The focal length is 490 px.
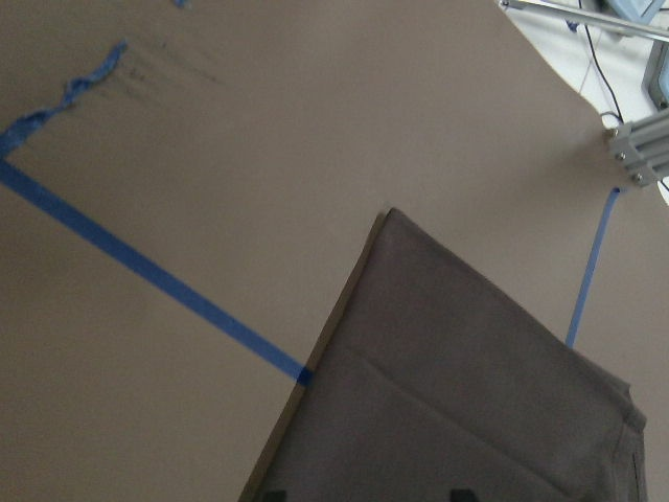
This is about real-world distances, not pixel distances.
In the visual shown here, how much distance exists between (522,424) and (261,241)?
0.800 feet

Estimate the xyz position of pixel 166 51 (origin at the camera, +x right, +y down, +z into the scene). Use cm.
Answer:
(-9.8, -11.7, 28.2)

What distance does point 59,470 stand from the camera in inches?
8.60

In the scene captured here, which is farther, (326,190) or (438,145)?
(438,145)

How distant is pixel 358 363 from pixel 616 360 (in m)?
0.279

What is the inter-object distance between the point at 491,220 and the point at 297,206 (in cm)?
17.4

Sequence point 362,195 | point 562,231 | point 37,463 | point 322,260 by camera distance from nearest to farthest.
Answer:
point 37,463, point 322,260, point 362,195, point 562,231

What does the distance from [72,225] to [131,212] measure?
2.8cm

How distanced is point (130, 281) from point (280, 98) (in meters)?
0.149

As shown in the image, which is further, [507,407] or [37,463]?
[507,407]

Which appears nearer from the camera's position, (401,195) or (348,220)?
(348,220)

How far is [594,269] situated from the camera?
1.481ft

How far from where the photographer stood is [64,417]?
8.79 inches

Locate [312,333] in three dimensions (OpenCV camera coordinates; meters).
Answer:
(-0.014, 0.048, 0.294)

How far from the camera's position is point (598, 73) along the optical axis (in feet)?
2.404

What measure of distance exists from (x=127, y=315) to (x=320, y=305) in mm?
111

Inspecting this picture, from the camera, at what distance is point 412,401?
1.055 ft

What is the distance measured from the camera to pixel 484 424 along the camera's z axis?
1.148 ft

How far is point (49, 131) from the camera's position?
0.795 ft

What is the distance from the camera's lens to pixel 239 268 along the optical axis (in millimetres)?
279

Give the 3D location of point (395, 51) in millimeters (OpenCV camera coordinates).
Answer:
(47, -156, 374)

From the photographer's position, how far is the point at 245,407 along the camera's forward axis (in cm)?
26.6

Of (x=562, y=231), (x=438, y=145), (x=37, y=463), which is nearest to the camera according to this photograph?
(x=37, y=463)
